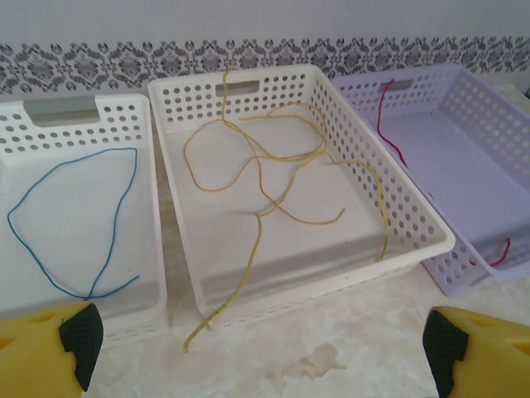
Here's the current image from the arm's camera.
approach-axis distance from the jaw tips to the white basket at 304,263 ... 23.7 centimeters
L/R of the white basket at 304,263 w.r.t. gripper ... right
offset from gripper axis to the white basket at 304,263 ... right 4.9 centimeters / down 15.6 centimeters
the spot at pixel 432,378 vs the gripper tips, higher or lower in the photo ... lower
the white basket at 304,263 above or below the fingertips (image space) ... above
